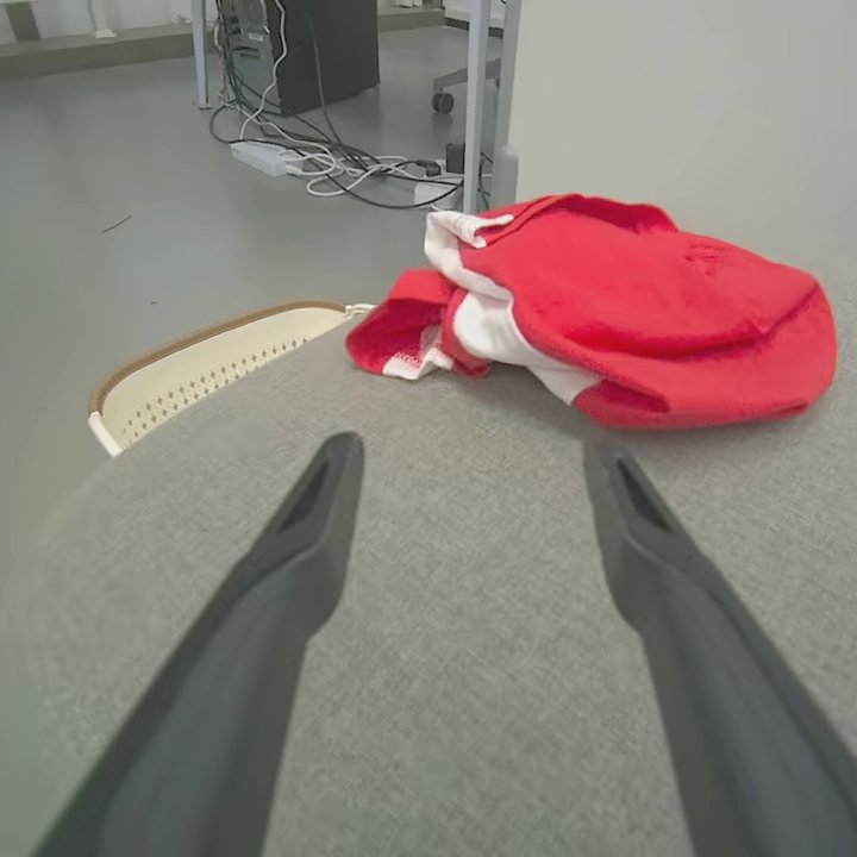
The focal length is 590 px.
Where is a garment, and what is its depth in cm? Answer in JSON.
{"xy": [662, 325], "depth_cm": 23.7}
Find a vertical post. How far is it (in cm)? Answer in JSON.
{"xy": [471, 194], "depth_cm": 102.9}
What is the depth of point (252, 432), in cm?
25.4
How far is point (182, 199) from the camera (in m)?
1.336
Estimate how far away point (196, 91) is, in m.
1.906
